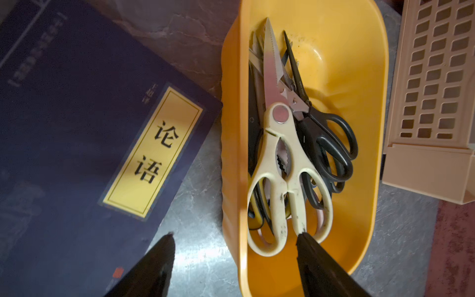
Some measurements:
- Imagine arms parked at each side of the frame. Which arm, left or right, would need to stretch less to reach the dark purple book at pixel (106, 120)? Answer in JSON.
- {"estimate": "left"}
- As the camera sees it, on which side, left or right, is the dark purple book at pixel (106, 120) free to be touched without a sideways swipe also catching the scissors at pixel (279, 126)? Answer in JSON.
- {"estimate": "left"}
